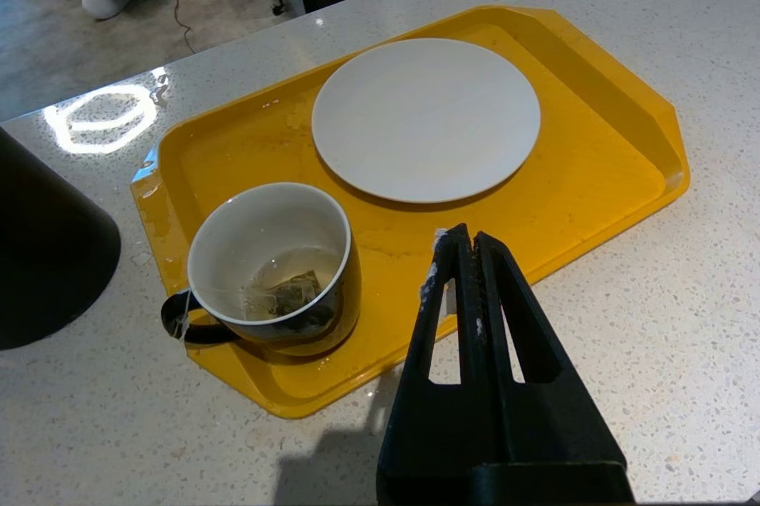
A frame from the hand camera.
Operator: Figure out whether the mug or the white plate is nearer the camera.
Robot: The mug
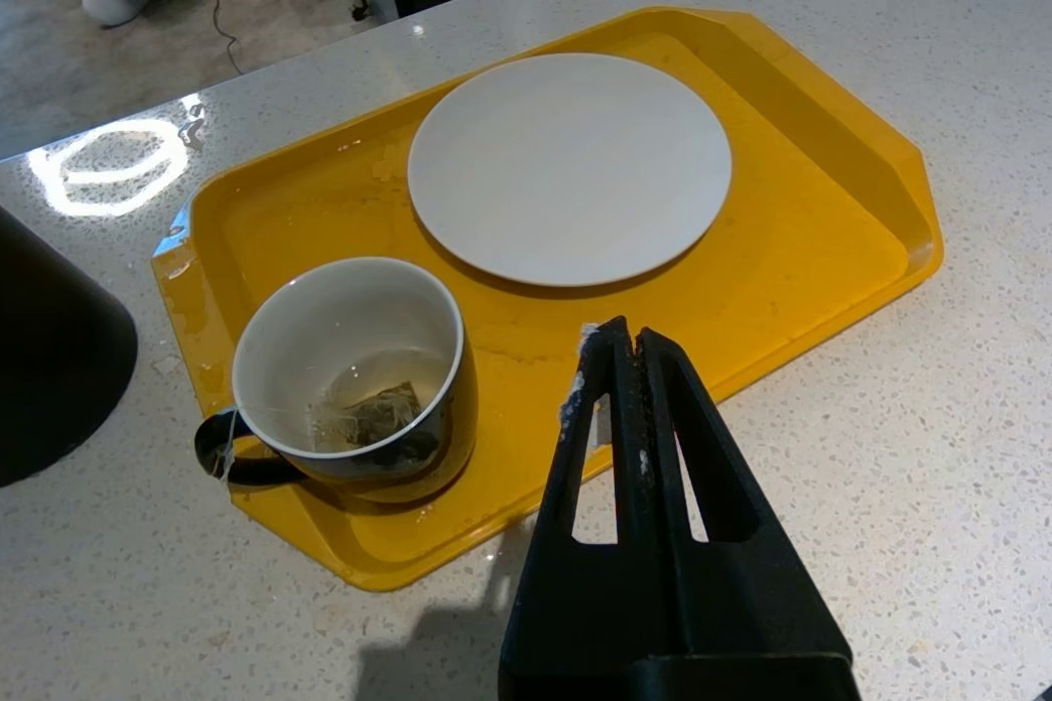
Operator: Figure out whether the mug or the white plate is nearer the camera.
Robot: The mug
